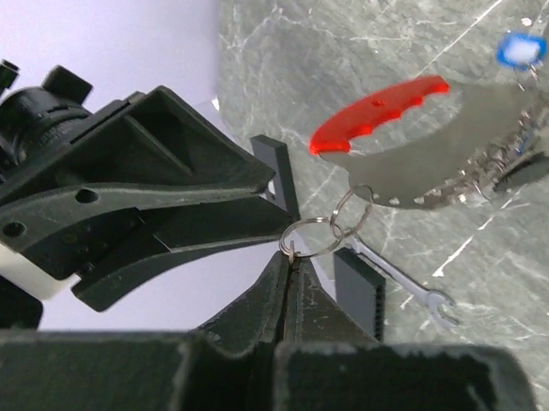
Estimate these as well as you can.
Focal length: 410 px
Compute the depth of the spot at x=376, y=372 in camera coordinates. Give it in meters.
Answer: I'd say 0.031 meters.
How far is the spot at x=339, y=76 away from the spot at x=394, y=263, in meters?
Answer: Close to 0.266 meters.
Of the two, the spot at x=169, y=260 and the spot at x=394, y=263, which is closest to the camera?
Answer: It looks like the spot at x=169, y=260 is nearer.
